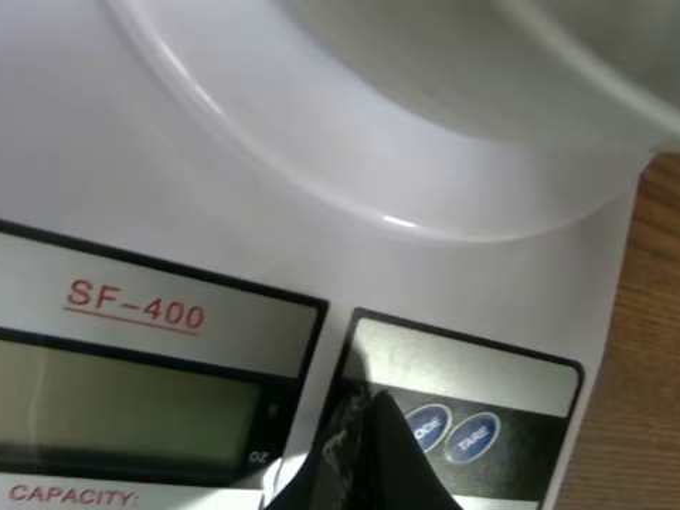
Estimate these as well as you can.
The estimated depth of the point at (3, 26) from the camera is 3.1 inches.
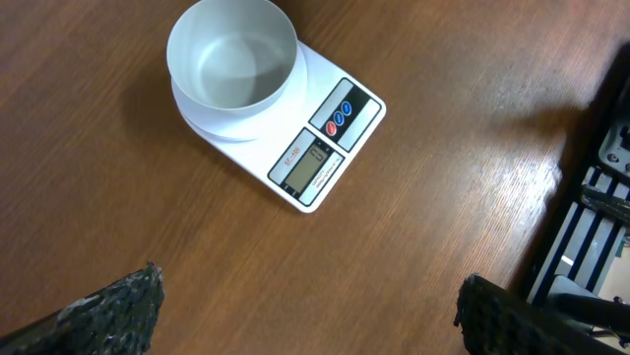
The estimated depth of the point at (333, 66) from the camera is 14.1 inches.
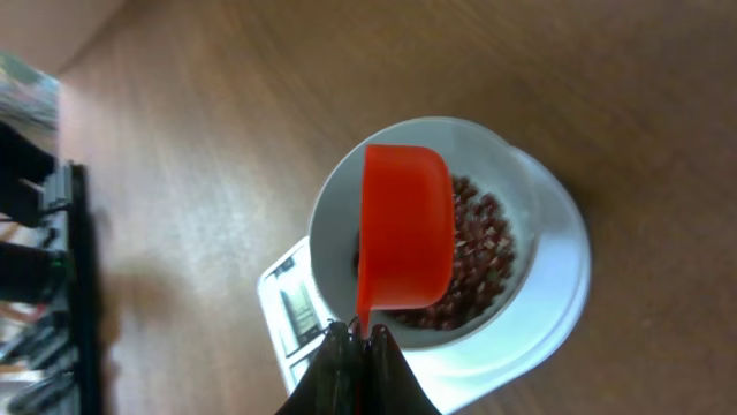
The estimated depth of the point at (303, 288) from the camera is 11.1 inches.
